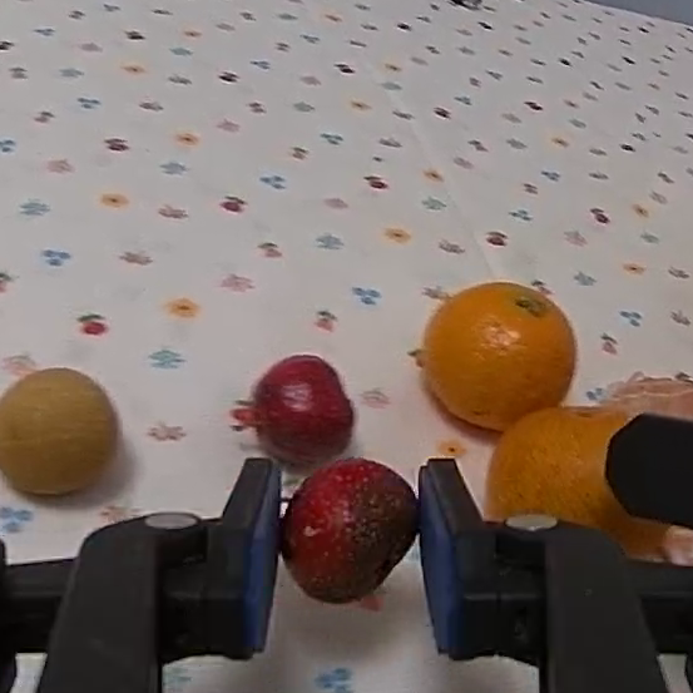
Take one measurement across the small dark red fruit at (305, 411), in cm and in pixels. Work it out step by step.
Real size ~ 2.4 cm
Opposite edges: (259, 447), (344, 382)
Size in pixels = sqrt((344 - 259)**2 + (447 - 382)**2) = 107 px
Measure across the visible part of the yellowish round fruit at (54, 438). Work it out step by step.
Real size ~ 2.7 cm
Opposite edges: (23, 375), (83, 494)
Size in pixels = sqrt((83 - 23)**2 + (494 - 375)**2) = 133 px
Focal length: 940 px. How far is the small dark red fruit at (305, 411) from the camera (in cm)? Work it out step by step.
Depth = focal length * real size / size in pixels = 940 * 2.4 / 107 = 21.1 cm
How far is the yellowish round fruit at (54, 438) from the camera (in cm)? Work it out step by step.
Depth = focal length * real size / size in pixels = 940 * 2.7 / 133 = 19.1 cm
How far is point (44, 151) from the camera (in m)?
0.29
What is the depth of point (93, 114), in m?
0.31
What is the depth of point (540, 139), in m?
0.39
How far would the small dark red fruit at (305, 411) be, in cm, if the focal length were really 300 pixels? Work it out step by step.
Depth = focal length * real size / size in pixels = 300 * 2.4 / 107 = 6.7 cm
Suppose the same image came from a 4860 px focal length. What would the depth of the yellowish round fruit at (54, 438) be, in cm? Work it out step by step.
Depth = focal length * real size / size in pixels = 4860 * 2.7 / 133 = 98.7 cm
